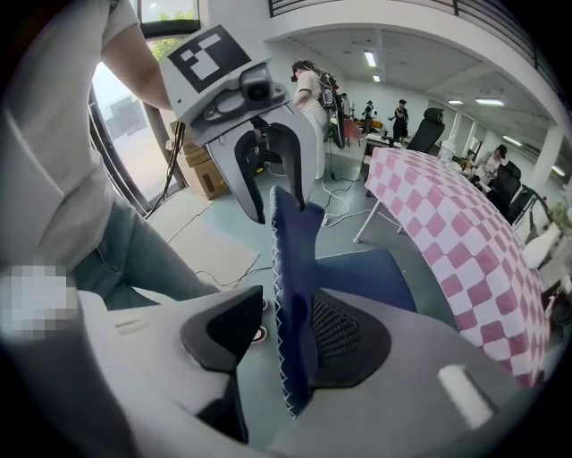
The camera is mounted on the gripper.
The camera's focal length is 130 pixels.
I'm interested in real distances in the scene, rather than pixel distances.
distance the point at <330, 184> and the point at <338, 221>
71.0 centimetres
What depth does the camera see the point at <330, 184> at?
173.6 centimetres
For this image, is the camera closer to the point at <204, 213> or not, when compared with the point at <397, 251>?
No
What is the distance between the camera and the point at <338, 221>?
124.8 centimetres
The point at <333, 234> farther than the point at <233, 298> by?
106.7 centimetres
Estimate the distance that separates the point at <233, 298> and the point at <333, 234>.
116.2 centimetres
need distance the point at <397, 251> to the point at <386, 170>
78.0 centimetres
